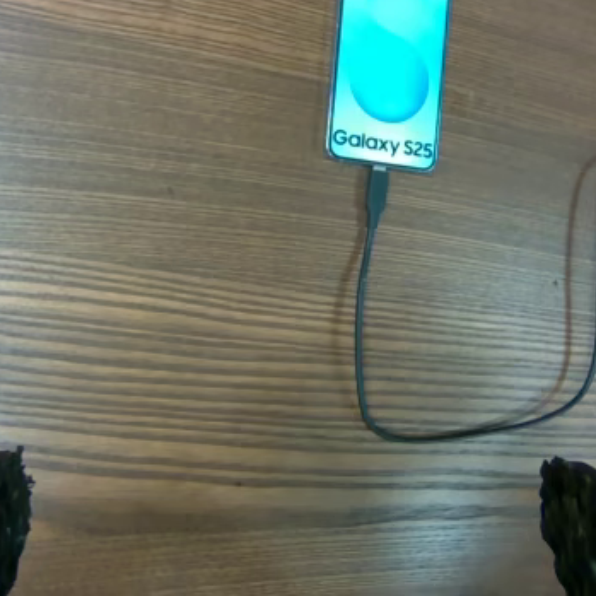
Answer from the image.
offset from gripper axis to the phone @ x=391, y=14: 6 cm to the right and 8 cm up
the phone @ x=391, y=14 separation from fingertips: 31 cm
